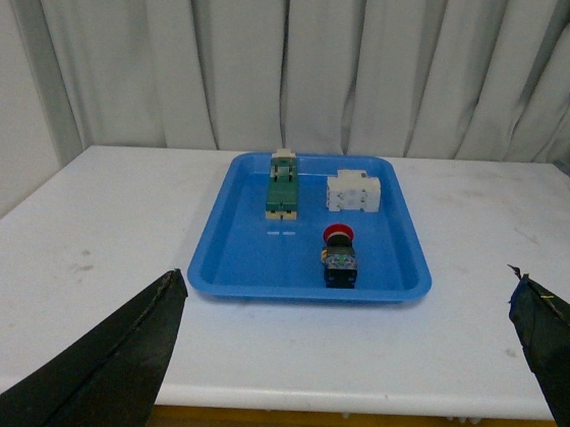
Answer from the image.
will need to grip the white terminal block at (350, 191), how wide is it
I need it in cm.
Maybe 7 centimeters.
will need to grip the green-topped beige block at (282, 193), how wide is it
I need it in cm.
Maybe 4 centimeters.
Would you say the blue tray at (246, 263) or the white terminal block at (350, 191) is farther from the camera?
That's the white terminal block.
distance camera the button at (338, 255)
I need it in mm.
Looks like 458 millimeters.
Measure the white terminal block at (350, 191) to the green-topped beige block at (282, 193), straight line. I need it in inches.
Around 4 inches.
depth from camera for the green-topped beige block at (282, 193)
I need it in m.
It's 0.58 meters away.
